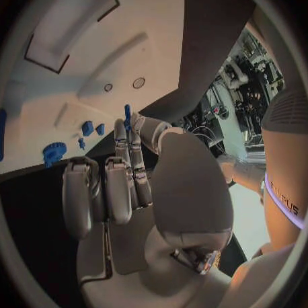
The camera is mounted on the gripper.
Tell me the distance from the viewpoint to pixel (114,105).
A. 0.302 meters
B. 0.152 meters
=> B.
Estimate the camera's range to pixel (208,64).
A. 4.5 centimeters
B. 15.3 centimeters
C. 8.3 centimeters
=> B.
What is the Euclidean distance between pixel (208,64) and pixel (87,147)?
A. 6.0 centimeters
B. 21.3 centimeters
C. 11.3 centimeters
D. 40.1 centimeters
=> D.
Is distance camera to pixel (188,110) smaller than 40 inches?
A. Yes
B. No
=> A.
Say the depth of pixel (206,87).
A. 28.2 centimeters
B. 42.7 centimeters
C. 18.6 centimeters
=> A.
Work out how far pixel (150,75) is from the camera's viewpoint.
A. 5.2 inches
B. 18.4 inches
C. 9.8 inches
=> A.
